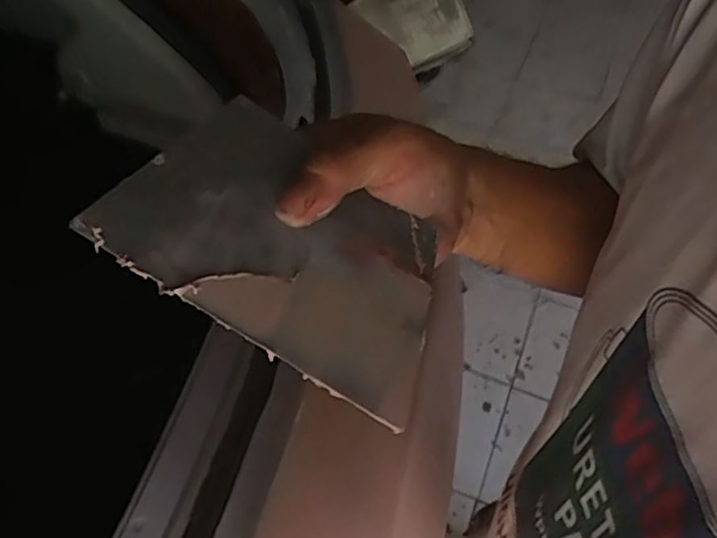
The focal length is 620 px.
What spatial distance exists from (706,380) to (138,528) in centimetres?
25.4

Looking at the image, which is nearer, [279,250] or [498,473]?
[279,250]

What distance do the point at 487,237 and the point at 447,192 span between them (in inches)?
2.71

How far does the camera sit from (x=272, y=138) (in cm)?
27.3

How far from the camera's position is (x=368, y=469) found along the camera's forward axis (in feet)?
1.253

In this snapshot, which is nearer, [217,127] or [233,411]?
[217,127]

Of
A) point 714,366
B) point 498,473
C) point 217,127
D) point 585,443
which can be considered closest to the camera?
point 714,366

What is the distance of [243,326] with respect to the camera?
0.234 meters

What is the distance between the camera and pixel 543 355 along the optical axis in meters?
1.579

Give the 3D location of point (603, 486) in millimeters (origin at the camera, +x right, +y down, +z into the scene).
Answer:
(113, 100, 285)

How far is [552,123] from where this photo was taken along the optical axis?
2.292 m

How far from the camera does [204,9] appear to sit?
2.095 ft

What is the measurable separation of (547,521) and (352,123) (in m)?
0.229

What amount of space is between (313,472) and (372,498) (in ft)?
0.145

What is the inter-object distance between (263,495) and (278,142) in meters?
0.195

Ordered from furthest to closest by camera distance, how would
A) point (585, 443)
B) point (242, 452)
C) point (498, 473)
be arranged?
1. point (498, 473)
2. point (242, 452)
3. point (585, 443)

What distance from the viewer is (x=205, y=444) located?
1.072 ft

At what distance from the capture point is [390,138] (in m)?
0.270

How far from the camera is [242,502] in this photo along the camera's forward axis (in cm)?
33.3

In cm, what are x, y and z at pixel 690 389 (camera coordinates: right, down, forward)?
(12.7, 4.6, 23.6)

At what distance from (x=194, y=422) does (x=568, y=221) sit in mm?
255

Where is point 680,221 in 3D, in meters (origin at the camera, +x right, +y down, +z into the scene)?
(0.135, -0.020, 0.259)

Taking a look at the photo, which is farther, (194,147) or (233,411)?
(233,411)
